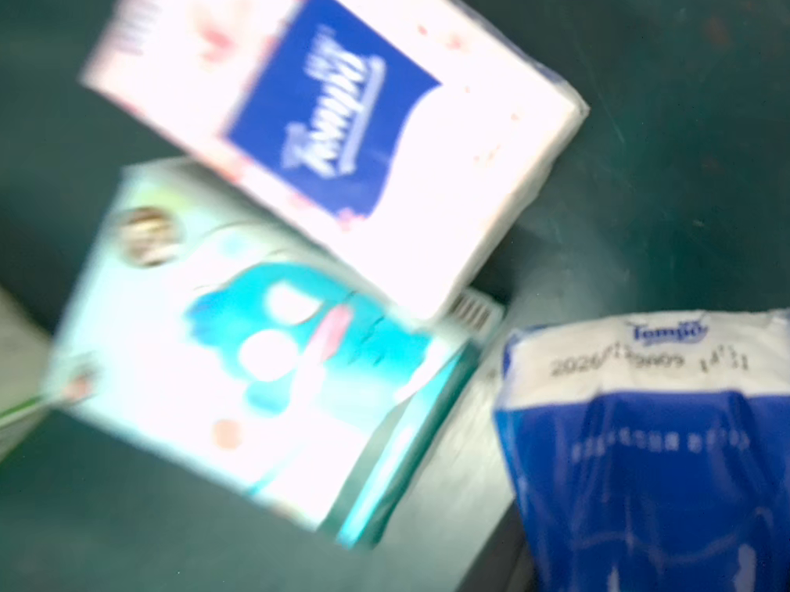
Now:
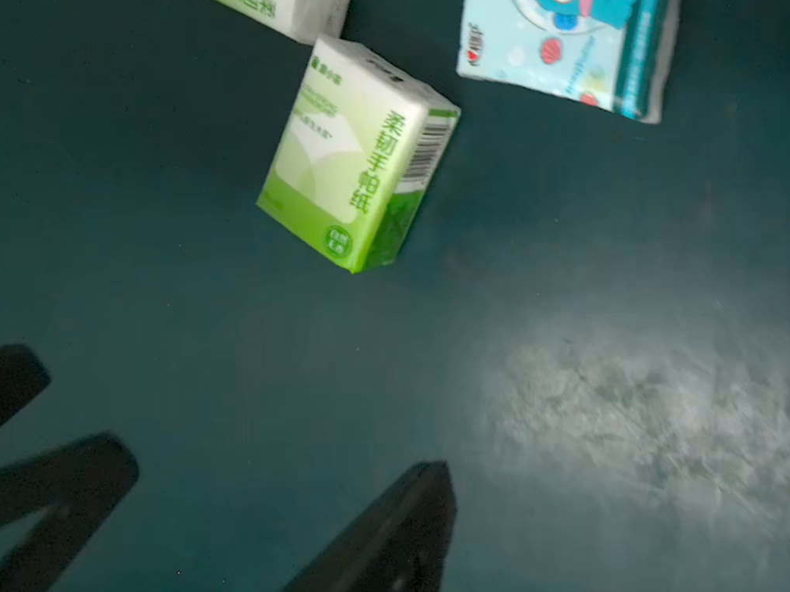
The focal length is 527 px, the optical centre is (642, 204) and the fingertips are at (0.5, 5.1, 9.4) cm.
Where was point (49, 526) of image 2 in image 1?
out of view
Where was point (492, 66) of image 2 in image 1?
[112, 417]
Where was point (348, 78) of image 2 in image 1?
out of view
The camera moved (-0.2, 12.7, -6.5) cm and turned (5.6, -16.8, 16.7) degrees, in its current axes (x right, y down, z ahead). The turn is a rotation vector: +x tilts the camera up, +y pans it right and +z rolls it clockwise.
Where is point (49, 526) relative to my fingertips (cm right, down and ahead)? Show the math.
Same point in image 1: out of view, so can't triangulate
Estimated depth ≈ 12.2 cm
Right of the camera ≈ -13.8 cm
Down from the camera ≈ 7.0 cm
From the fingertips = (right, down, depth) − fingertips = (-13.8, 7.0, 12.2) − (0.5, 5.1, 9.4) = (-14.3, 1.9, 2.8) cm
Between the fingers? no
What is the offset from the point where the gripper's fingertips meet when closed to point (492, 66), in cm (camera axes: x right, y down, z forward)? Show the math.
Same point in image 1: (112, 417)
Lens distortion: small
Corrected for the turn = (112, 417) rotated by (-5.6, 16.8, -16.7) degrees = (410, 536)
Parallax in y = 536 − 66 = 470 px
Pixels from centre = 536 − 204 = 332 px
Depth = (focal length × move down − pixels from centre × move ahead) / parallax = (527 × 12.7 − 332 × (-6.5)) / 470 = (6692.9 − (-2158)) / 470 = 8850.9 / 470 = 18.8 cm
Right of the camera ≈ -5.4 cm
Down from the camera ≈ -4.6 cm
From the fingertips = (right, down, depth) − fingertips = (-5.4, -4.6, 18.8) − (0.5, 5.1, 9.4) = (-5.9, -9.7, 9.4) cm
Between the fingers? no
